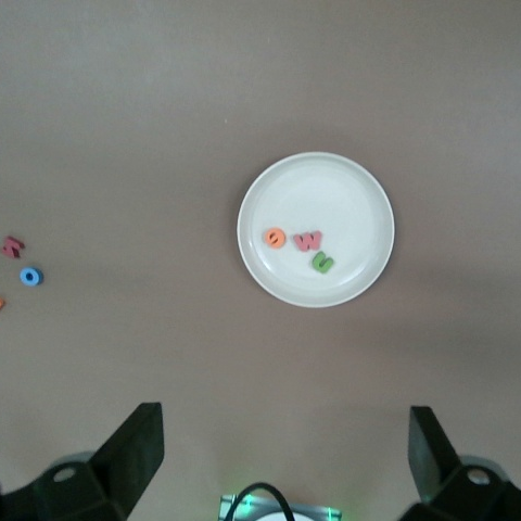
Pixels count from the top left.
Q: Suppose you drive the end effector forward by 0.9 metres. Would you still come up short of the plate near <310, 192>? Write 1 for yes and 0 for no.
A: 0
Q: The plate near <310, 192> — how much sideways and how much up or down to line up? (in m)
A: Just 0.006 metres to the right and 0.104 metres up.
